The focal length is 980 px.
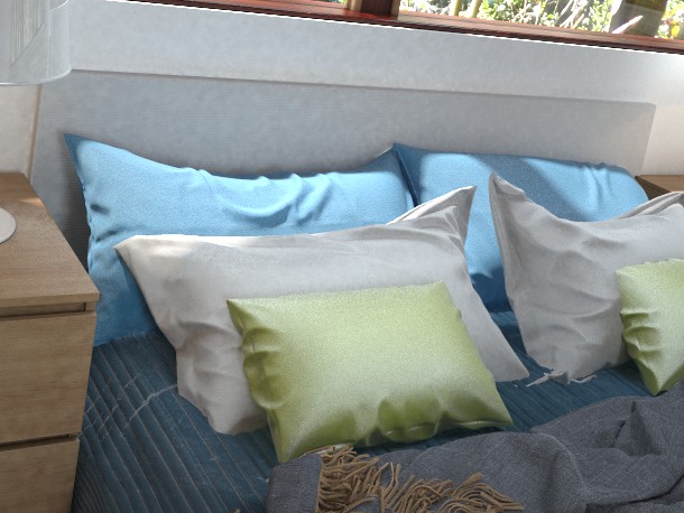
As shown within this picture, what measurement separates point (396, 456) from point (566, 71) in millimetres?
1564

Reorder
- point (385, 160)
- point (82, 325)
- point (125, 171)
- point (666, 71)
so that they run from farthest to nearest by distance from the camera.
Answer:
1. point (666, 71)
2. point (385, 160)
3. point (125, 171)
4. point (82, 325)

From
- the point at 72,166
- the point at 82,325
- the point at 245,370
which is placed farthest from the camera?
the point at 72,166

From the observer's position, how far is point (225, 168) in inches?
92.7

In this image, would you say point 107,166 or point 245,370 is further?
point 107,166

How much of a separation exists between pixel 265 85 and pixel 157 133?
0.92 ft

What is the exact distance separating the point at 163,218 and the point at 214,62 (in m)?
0.46

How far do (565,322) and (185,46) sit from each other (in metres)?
1.05

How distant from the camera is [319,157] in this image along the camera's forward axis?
2469mm

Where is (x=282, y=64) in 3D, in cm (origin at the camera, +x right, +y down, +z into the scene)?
(-15, -47, 235)

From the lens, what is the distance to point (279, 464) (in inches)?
66.3

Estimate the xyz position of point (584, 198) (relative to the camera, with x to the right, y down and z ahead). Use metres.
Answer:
(0.67, -0.16, 2.69)

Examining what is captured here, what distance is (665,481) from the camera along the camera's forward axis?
1577mm

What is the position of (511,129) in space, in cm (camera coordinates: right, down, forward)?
(48, -36, 274)

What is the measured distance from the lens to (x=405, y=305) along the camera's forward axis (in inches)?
73.5

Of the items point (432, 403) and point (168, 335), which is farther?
point (168, 335)

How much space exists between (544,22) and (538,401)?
1314 millimetres

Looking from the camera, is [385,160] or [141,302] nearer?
[141,302]

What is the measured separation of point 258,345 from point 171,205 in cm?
42

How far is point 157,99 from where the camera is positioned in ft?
7.21

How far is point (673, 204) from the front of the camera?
2.66m

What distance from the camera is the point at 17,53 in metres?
1.57

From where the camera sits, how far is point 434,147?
2634mm
